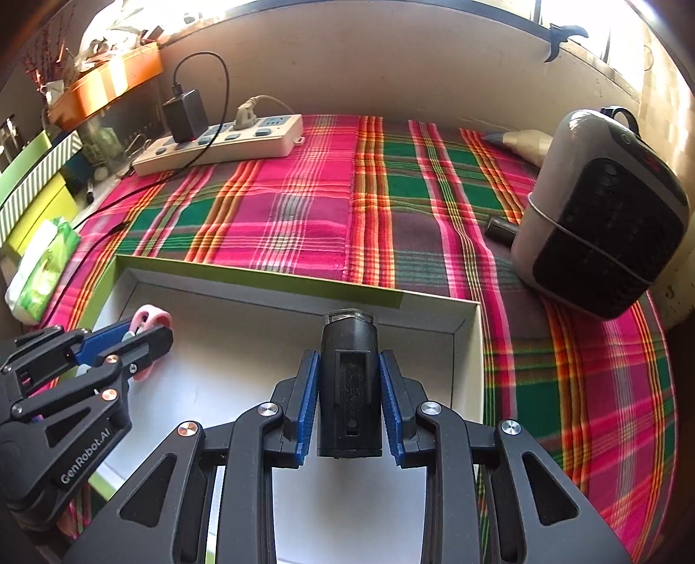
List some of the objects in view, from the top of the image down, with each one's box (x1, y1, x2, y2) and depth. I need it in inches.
1. black power adapter: [163, 82, 209, 143]; 9.1 in
2. white plug: [233, 95, 294, 130]; 10.1 in
3. white power strip: [133, 115, 304, 176]; 9.4 in
4. white cardboard box: [81, 256, 484, 564]; 5.7 in

